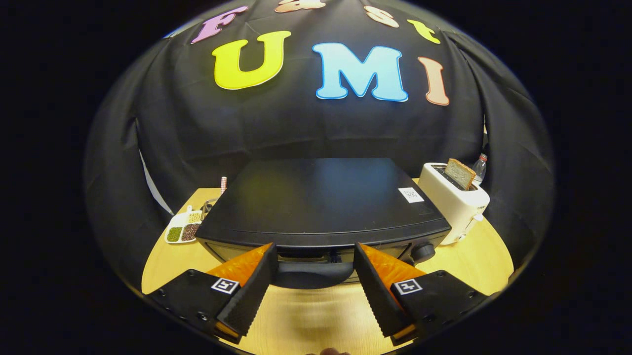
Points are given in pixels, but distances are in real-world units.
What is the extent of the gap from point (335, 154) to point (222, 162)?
1.458 ft

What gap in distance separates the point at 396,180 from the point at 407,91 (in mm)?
510

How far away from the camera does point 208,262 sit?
25.5cm

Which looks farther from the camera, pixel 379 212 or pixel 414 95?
pixel 414 95

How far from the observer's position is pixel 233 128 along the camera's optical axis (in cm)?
48.0

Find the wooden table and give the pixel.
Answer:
[474,251]

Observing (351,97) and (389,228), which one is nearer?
(389,228)

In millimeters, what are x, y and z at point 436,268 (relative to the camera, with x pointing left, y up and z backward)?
(-265, -232, -226)

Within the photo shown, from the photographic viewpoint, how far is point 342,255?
0.137 metres

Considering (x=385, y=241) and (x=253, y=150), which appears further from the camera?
(x=253, y=150)

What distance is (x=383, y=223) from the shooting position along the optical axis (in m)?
0.154

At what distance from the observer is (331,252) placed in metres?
0.134

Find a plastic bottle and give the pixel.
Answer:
[480, 166]

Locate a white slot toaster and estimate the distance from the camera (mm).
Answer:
(454, 199), 245 mm

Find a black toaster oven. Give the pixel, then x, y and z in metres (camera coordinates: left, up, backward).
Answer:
(321, 202), at (-0.001, -0.031, -0.189)

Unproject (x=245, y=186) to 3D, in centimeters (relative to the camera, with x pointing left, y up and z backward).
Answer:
(11.4, -1.0, -22.3)

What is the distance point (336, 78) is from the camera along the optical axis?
0.431 metres

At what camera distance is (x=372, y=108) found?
49.6 cm

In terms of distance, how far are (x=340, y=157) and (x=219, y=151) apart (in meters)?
0.468

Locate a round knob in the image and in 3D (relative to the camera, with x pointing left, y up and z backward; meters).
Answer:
(423,252), at (-0.123, -0.099, -0.140)

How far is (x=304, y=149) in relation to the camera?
553mm

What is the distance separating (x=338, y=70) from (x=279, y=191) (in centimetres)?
50.8
